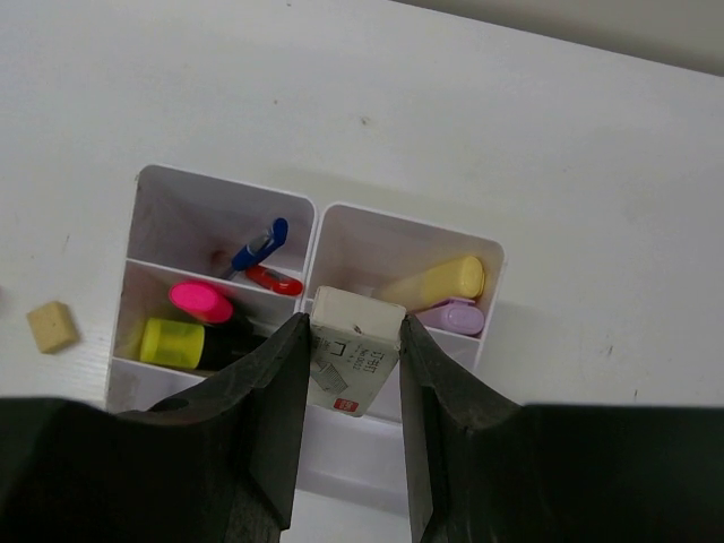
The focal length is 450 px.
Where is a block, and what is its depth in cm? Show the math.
Location: (51, 321)
Opposite edges: (44, 304), (61, 349)
Apparent span = √((61 − 44)² + (349 − 304)²) = 48 px
Physical span ≈ 3.6 cm
Distance = focal length × physical span / apparent span = 450 × 3.6 / 48 = 33.8 cm
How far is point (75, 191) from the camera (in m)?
0.361
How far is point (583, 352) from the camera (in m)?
0.343
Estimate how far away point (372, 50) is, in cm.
41.9
